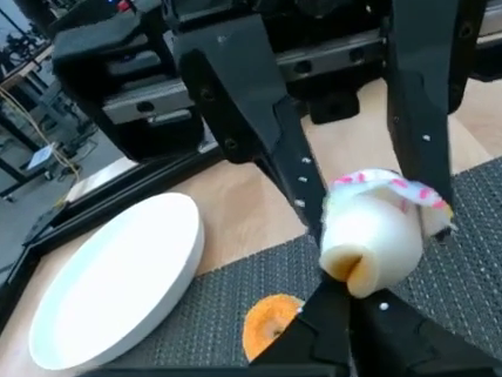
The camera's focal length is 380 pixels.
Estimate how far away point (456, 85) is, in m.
0.14
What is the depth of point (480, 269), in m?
0.22
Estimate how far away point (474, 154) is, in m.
0.28
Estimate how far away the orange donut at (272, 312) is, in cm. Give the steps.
Physical size ≈ 4.3 cm
Edge pixels: (243, 345), (289, 295)
Size in the image = √((289 - 243)² + (345 - 295)²) = 68 px
Depth = focal length · physical size / size in the image = 380 · 4.3 / 68 = 24.0 cm
